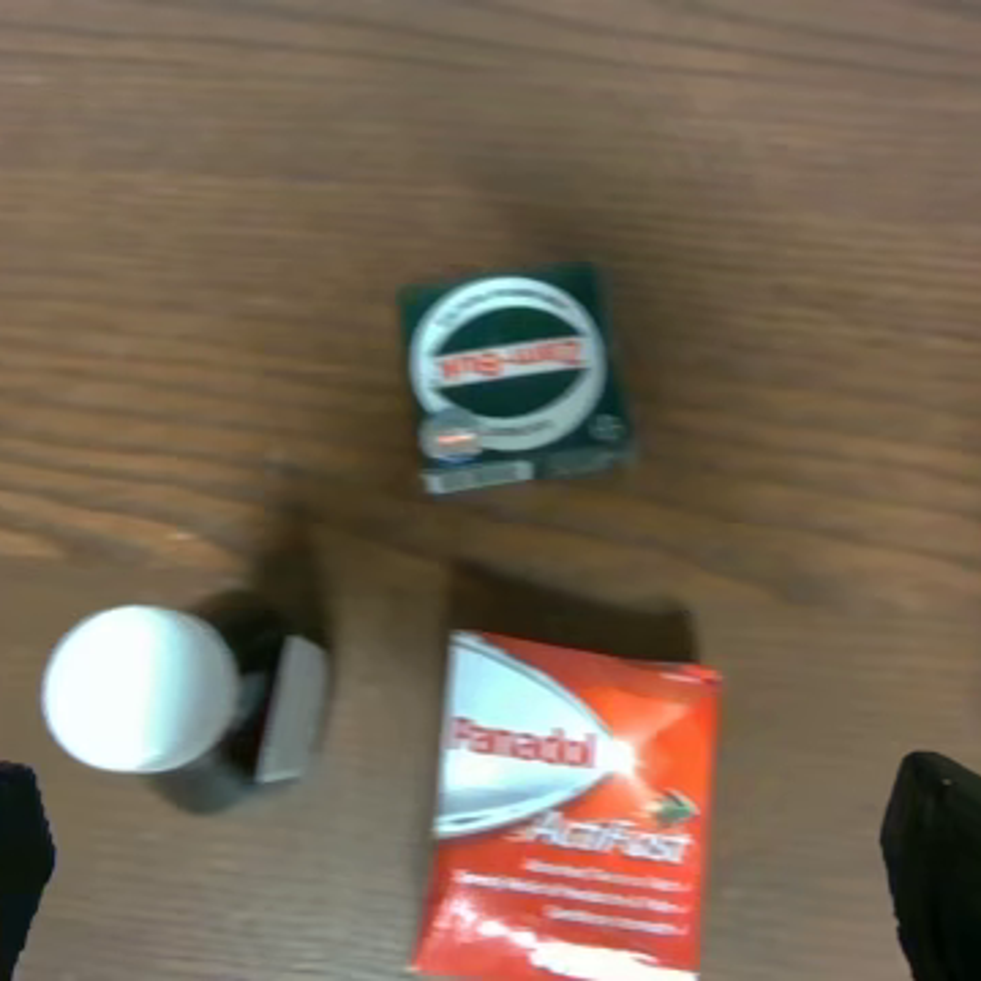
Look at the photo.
(1) hmm, the packet seen at column 581, row 731... left of my hand or right?
Solution: Right
(2) How far in front of the end effector tip, along its axis, is the packet seen at column 581, row 731?
Solution: 10.6 centimeters
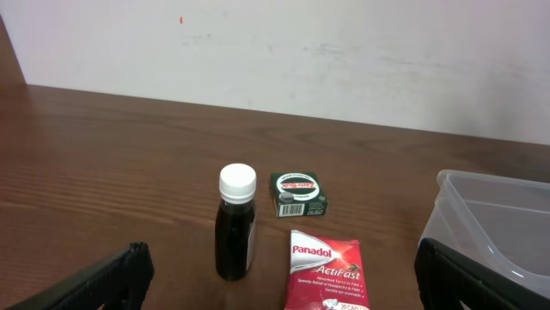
(3) hmm, the packet seen at column 327, row 287... left of my hand or right?
Solution: Right
(4) How far in front of the end effector tip, along its axis, is the packet seen at column 327, row 287?
Solution: 9.1 centimeters
